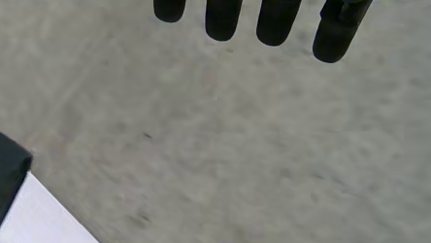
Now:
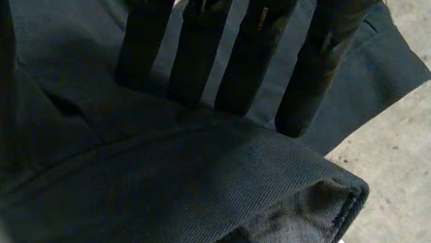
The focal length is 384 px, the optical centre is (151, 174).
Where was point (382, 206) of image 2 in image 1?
out of view
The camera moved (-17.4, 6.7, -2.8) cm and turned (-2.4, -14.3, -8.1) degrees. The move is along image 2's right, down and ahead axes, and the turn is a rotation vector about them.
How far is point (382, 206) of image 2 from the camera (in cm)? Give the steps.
Same point in image 1: out of view, so can't triangulate
Depth ≈ 56.0 cm
